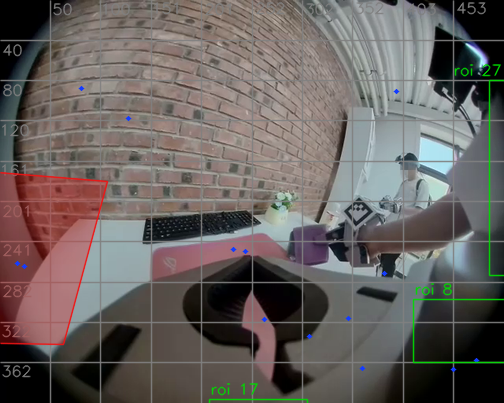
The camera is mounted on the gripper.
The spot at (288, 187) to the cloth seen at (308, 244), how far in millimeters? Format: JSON {"answer_mm": 512}
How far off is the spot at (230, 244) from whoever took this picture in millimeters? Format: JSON {"answer_mm": 376}
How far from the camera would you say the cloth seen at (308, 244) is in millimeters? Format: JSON {"answer_mm": 340}
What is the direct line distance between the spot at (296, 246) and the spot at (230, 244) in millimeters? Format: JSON {"answer_mm": 213}
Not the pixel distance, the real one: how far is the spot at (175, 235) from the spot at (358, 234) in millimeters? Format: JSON {"answer_mm": 484}
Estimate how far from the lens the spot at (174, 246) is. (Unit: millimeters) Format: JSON {"answer_mm": 300}
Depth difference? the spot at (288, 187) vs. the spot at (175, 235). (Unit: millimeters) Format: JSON {"answer_mm": 473}
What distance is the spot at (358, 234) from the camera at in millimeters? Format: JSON {"answer_mm": 206}
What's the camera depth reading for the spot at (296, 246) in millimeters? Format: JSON {"answer_mm": 354}
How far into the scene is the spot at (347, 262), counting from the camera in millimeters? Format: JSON {"answer_mm": 371}
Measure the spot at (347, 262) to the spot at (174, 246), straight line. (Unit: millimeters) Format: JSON {"answer_mm": 632}
